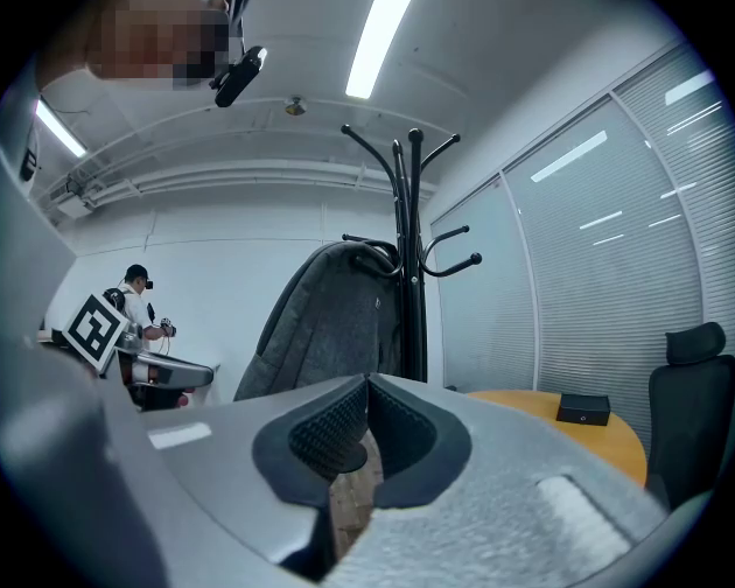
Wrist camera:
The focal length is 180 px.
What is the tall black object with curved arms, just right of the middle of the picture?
It is a coat rack with several curved hooks.

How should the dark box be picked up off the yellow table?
Grip it gently by its sides.

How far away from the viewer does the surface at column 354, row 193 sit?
around 2.119 meters

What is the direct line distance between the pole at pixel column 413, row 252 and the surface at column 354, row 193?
around 2.208 meters

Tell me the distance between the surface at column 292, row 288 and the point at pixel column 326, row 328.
around 0.074 meters

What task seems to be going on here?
Someone seems to be operating or testing hand-held gripper equipment in an office, though the exact task isn't clear.

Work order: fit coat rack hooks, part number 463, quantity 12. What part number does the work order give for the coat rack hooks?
The part number is 463.

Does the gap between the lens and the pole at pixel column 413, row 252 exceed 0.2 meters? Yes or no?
yes

